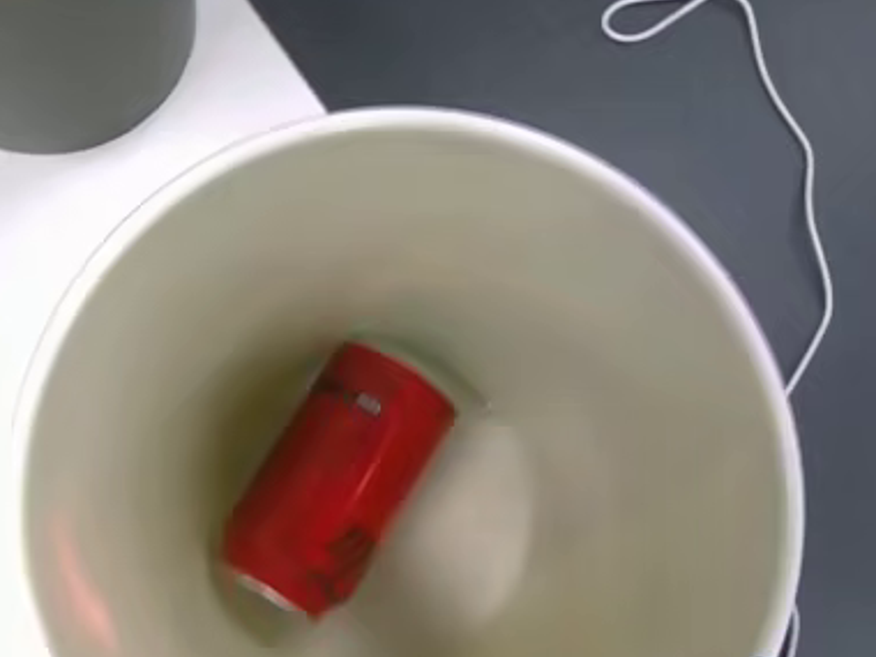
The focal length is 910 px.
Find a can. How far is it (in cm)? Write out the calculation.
Location: (314, 515)
Opposite edges: (277, 441), (397, 511)
Apparent span = sqrt((397 - 277)^2 + (511 - 441)^2) = 139 px
True span ≈ 6.0 cm
Distance = focal length * true span / apparent span = 910 * 6.0 / 139 = 39.3 cm
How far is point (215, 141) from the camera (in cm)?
49.3
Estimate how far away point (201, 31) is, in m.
0.50
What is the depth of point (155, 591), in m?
0.31
